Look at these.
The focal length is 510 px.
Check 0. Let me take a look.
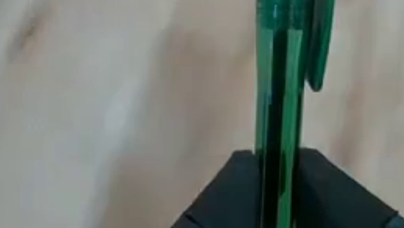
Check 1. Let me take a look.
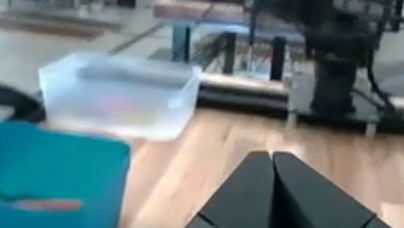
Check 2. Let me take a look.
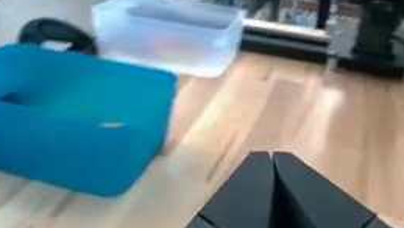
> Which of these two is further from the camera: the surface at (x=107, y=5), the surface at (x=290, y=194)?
the surface at (x=107, y=5)
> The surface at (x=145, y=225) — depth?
about 15.0 in
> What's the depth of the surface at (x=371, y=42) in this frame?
about 27.6 in
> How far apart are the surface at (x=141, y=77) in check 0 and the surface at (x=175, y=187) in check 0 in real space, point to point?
about 1.5 in
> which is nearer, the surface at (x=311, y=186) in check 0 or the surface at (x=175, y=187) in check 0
the surface at (x=311, y=186) in check 0
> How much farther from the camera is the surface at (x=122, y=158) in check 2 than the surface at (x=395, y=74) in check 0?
7.6 in
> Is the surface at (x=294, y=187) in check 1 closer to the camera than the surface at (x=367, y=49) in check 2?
yes
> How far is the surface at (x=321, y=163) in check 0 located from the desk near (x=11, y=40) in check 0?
about 4.3 in
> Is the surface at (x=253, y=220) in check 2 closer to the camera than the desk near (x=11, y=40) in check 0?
yes
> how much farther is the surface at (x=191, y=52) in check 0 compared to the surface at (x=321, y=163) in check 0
about 3.3 in
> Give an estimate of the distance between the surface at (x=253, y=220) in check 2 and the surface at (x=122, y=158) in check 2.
about 13.0 in
